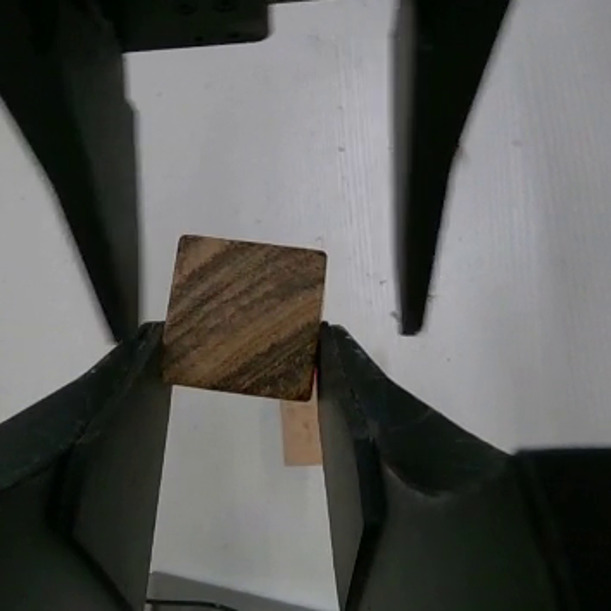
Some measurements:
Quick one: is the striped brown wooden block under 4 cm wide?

yes

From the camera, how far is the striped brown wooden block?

roughly 13.0 cm

